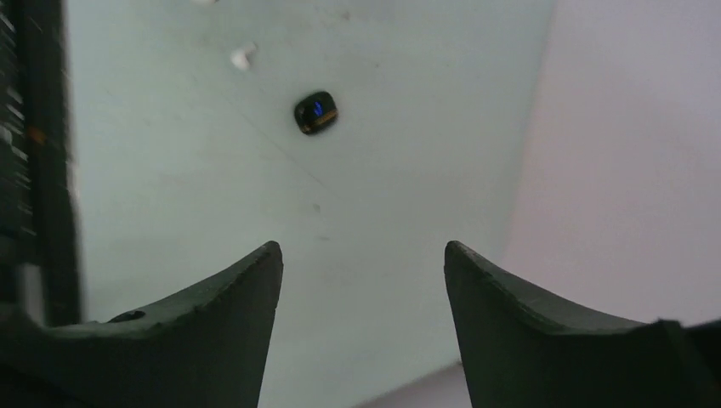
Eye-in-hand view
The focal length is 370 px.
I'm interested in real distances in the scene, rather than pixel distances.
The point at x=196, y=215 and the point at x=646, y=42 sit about 0.688 m from each other.
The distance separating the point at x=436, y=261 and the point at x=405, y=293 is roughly 0.082 m.
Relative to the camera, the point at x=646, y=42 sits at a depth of 0.556 m.
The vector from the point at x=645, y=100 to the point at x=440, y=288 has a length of 0.449 m.
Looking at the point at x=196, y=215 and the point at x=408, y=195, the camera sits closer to the point at x=196, y=215.
